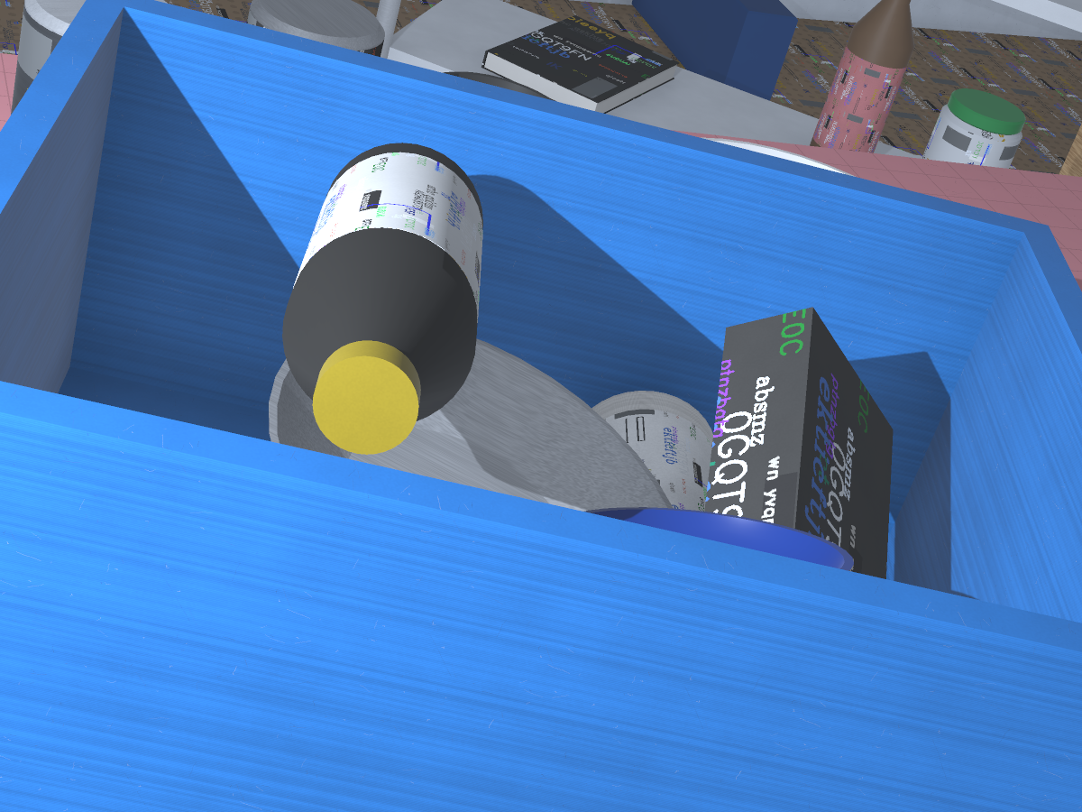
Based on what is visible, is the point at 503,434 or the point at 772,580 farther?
the point at 503,434

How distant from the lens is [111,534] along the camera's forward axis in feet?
1.62

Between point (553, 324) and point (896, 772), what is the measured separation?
0.30m

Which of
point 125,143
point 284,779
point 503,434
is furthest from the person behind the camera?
point 125,143

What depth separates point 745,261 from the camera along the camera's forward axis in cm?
77.0

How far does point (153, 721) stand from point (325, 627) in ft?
0.20

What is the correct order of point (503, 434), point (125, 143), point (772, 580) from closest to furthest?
1. point (772, 580)
2. point (503, 434)
3. point (125, 143)

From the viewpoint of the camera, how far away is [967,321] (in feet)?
2.57

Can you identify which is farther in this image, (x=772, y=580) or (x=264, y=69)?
(x=264, y=69)

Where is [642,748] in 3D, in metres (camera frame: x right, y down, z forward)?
(0.029, 0.098, 0.532)

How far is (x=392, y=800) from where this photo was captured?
21.43 inches

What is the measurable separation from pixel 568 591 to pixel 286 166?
30.8cm

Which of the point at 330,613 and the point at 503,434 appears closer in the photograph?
the point at 330,613

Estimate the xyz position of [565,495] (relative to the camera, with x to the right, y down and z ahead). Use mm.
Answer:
(9, 34, 695)

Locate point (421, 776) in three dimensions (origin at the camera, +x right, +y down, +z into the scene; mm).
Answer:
(-35, 108, 539)

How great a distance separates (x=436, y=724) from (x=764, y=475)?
7.19 inches

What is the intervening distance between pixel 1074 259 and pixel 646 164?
21.81 inches

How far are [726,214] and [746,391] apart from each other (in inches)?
4.00

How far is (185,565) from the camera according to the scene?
500 millimetres

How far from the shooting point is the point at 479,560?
498 mm

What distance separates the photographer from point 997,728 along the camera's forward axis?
1.729 ft

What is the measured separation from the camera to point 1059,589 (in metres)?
0.65

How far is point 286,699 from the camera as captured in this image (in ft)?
1.72
